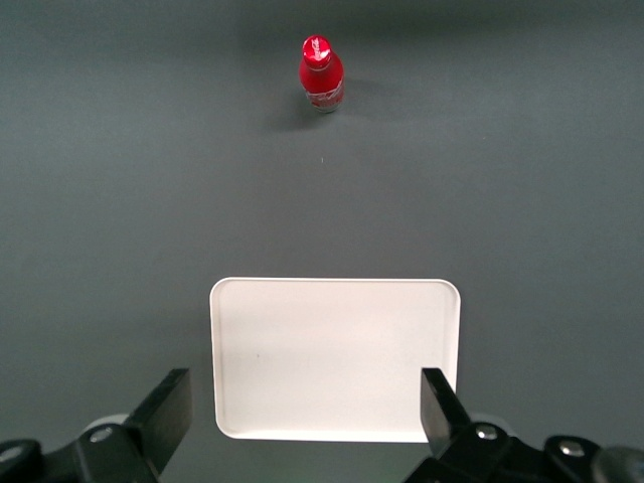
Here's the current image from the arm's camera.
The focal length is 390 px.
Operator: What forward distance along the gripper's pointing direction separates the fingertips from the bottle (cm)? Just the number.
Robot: 25.7
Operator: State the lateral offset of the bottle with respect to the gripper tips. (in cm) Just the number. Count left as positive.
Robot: -0.2
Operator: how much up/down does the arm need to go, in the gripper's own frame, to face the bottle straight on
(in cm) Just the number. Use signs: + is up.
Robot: 19.8
